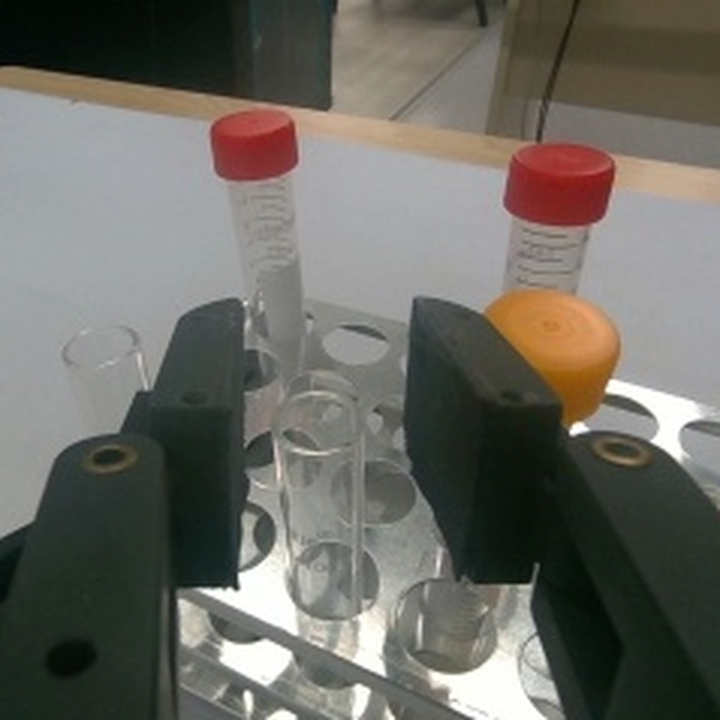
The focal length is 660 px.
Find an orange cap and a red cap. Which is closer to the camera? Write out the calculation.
Orange cap: pixel (558, 326), depth ~ 9.9 cm
Red cap: pixel (561, 173), depth ~ 13.0 cm
Depths: 9.9 < 13.0
Answer: orange cap
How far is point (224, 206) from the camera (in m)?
0.406
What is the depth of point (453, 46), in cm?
299.8
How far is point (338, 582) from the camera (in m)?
0.122
